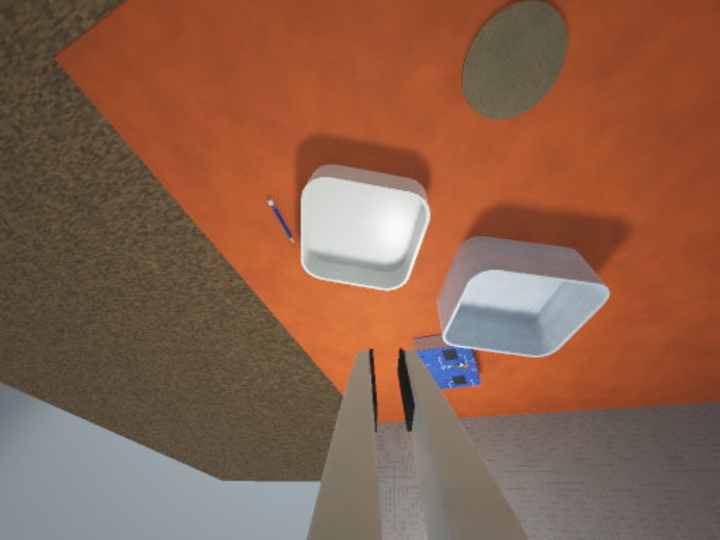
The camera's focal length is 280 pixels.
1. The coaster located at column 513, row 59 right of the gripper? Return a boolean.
true
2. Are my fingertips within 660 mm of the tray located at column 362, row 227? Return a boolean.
true
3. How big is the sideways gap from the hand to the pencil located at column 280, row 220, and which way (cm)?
13 cm left
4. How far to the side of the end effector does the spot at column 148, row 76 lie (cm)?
26 cm left
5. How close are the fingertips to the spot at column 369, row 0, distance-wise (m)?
0.35 m
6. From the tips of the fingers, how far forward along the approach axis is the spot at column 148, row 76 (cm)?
34 cm
